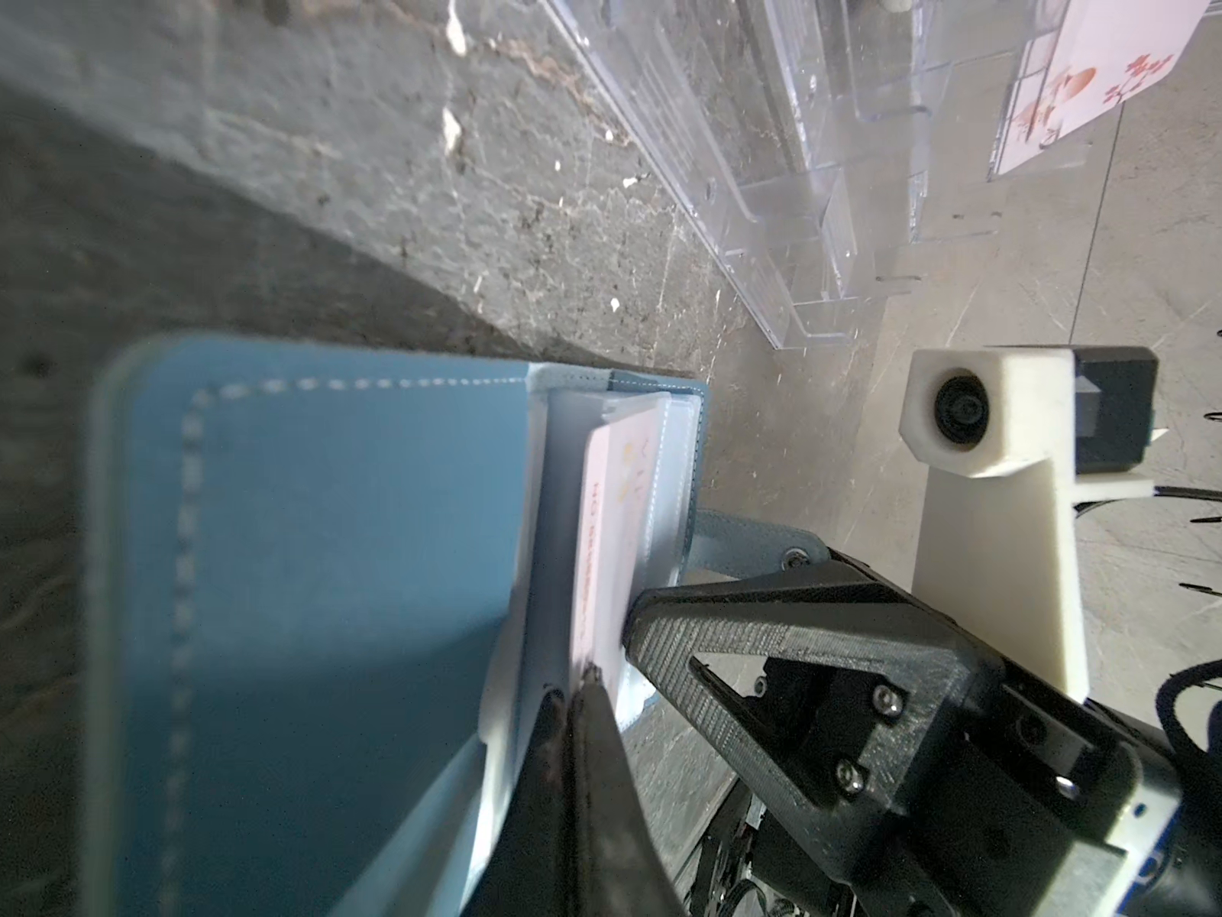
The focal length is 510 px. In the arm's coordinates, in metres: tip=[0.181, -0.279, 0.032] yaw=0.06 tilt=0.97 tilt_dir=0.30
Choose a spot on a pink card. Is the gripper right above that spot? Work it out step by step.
Pink card: at (1123, 40)
Where the gripper would land: (519, 702)
Gap right in the picture ≈ 0.193 m
Gap up in the picture ≈ 0.145 m
Picture right, in the arm's axes = (cos(yaw), sin(yaw)) = (cos(0.06), sin(0.06)) = (0.998, 0.060)
Picture up, in the arm's axes = (-sin(yaw), cos(yaw)) = (-0.060, 0.998)
Move = gap right × picture right + gap up × picture up = 0.193 × (0.998, 0.060) + 0.145 × (-0.060, 0.998) = (0.184, 0.156) m
Goal = tip + move = (0.181, -0.279) + (0.184, 0.156) = (0.365, -0.123) m
Length of the move = √(0.184² + 0.156²) = 0.241 m
Lined up (within 0.02 m)? 0.241 ≥ 0.02, so no
